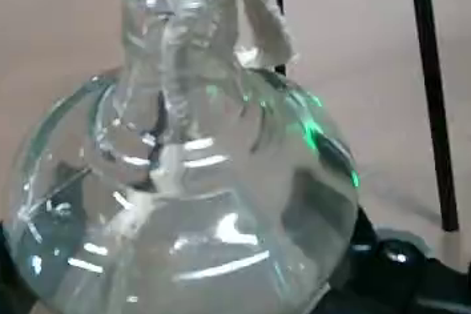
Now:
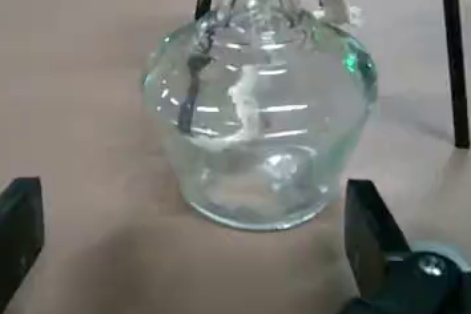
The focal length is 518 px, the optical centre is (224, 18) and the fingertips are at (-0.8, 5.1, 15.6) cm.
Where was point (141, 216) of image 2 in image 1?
out of view
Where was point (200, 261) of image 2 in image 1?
out of view
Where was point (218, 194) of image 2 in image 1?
out of view
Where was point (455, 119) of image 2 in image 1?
[442, 201]
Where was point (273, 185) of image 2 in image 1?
out of view
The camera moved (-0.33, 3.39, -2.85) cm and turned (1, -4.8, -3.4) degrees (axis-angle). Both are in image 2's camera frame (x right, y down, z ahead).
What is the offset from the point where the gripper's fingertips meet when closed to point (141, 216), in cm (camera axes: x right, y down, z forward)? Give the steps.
In image 1: out of view, so can't triangulate
Estimated depth ~ 17.4 cm
Right of the camera = (x - centre x) * depth / focal length = (141 - 224) * 17.4 / 518 = -2.8 cm
Down from the camera = (y - centre y) * depth / focal length = (216 - 18) * 17.4 / 518 = 6.7 cm
Offset = (right, down, depth) - fingertips = (-2.8, 6.7, 17.4) - (-0.8, 5.1, 15.6) = (-2.0, 1.6, 1.8) cm
Would the fingertips close on that exact spot? no
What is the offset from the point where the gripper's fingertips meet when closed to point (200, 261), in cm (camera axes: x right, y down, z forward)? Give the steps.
In image 1: out of view, so can't triangulate
Estimated depth ~ 15.6 cm
Right of the camera = (x - centre x) * depth / focal length = (200 - 224) * 15.6 / 518 = -0.7 cm
Down from the camera = (y - centre y) * depth / focal length = (261 - 18) * 15.6 / 518 = 7.3 cm
Offset = (right, down, depth) - fingertips = (-0.7, 7.3, 15.6) - (-0.8, 5.1, 15.6) = (0.1, 2.2, 0.0) cm
Would the fingertips close on that exact spot? no
